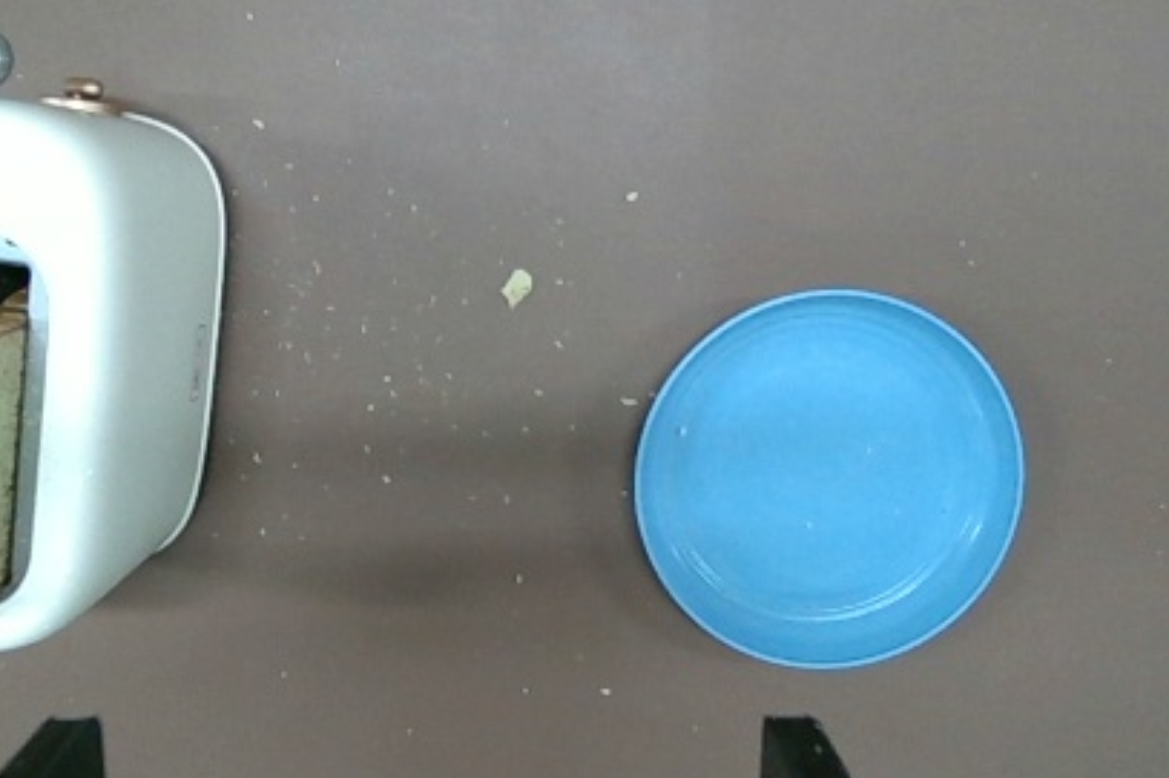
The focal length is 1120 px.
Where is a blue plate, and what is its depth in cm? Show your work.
Location: (831, 472)
Opposite edges: (636, 479), (1021, 479)
Size in the image = 1021 - 636 = 385 px
Real size ~ 19.6 cm
Distance from the camera = focal length * real size / size in the image = 1120 * 19.6 / 385 = 57.0 cm
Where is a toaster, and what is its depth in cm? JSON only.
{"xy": [78, 205], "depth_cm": 42.0}
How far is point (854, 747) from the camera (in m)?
0.60
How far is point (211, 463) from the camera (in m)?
0.59
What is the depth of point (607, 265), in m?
0.58
